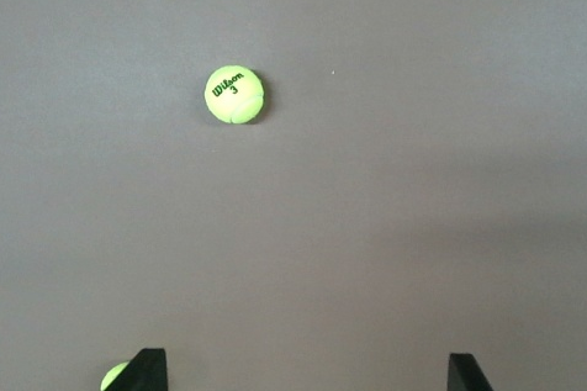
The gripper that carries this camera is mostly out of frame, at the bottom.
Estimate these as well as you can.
For a straight-on approach to the ball, shift the end effector 0.11 metres to the left and 0.15 metres up.
